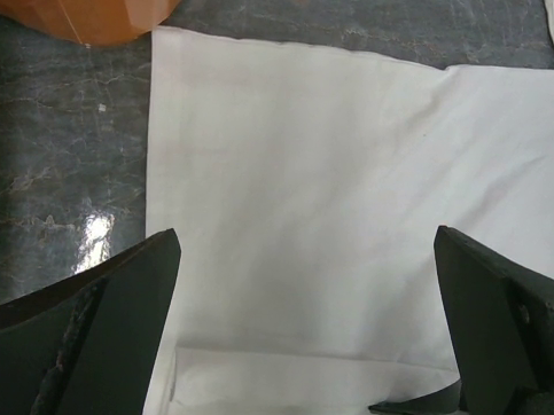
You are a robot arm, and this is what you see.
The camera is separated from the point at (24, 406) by 7.4 cm.
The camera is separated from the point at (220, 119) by 33.5 cm.
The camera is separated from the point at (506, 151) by 39.8 cm.
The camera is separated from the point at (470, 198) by 38.6 cm.
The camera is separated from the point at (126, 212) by 31.7 cm.
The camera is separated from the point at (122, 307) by 10.9 cm.
